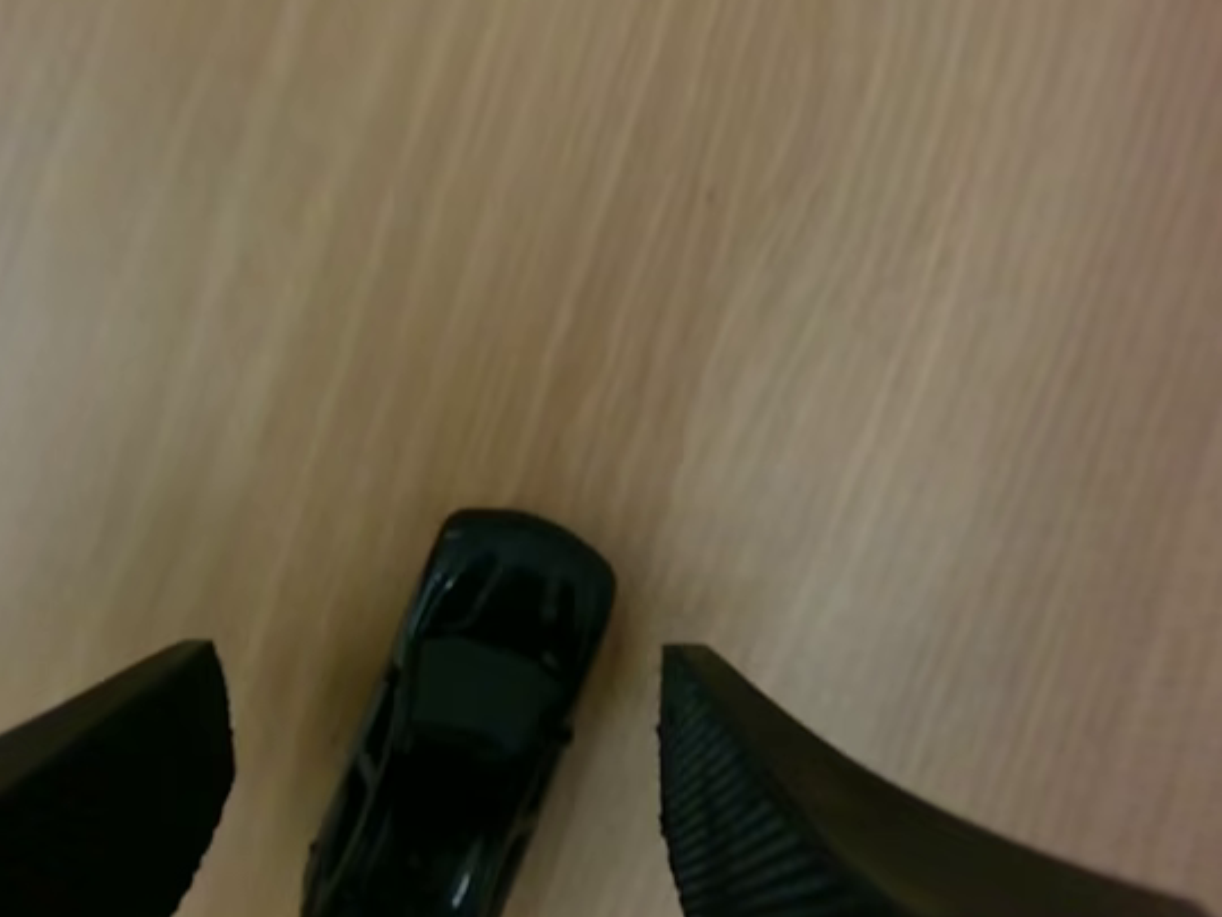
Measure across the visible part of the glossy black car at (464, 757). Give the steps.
Physical span: about 2.7 cm
Edges: (365, 718), (546, 790)
Span in pixels = sqrt((546 - 365)^2 + (790 - 718)^2) = 195 px
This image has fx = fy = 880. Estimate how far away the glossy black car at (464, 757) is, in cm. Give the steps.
Depth = focal length * physical span / span in pixels = 880 * 2.7 / 195 = 12.2 cm
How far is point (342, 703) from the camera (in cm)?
13.6
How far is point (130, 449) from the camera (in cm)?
13.3
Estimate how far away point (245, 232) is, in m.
0.133
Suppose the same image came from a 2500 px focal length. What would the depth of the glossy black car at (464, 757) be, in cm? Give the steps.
Depth = focal length * physical span / span in pixels = 2500 * 2.7 / 195 = 34.6 cm
